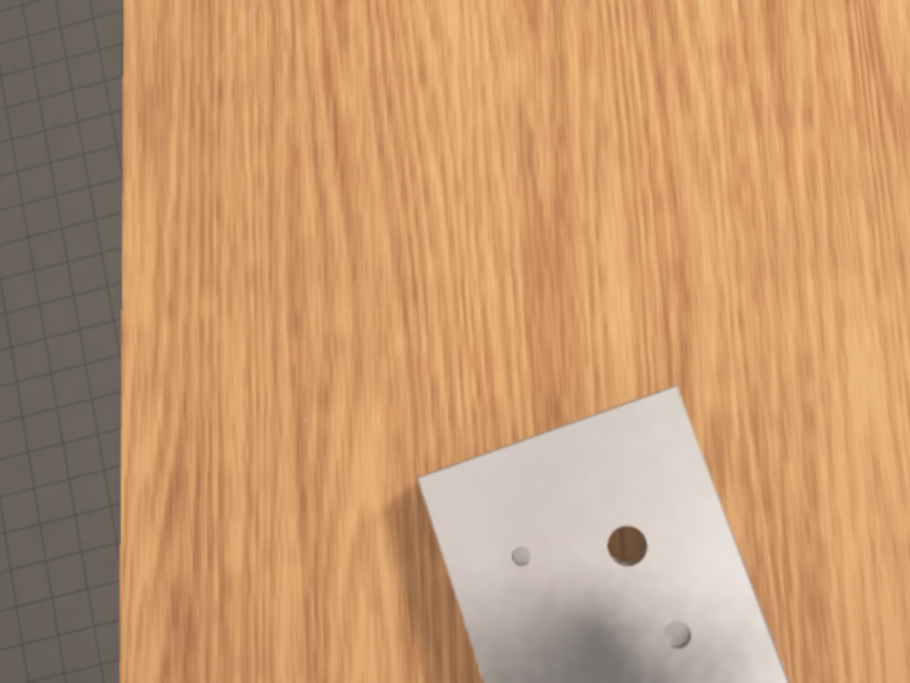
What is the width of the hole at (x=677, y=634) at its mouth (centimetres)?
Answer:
~0.6 centimeters
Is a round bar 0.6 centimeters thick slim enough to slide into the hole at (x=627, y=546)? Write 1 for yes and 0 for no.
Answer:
1
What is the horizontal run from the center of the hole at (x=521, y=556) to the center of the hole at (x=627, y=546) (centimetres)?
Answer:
~2.4 centimeters
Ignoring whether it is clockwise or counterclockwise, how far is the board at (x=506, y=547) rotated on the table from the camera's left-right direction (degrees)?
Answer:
~71 degrees
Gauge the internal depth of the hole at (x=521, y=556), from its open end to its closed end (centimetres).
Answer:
~0.4 centimeters
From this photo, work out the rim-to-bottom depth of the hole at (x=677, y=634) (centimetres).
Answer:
~0.4 centimeters
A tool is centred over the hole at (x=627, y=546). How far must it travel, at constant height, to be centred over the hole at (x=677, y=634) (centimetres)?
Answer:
~2.2 centimeters
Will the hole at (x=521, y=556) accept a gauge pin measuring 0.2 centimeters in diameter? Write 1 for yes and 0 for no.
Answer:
1
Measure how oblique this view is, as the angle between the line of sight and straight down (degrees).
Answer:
~12 degrees
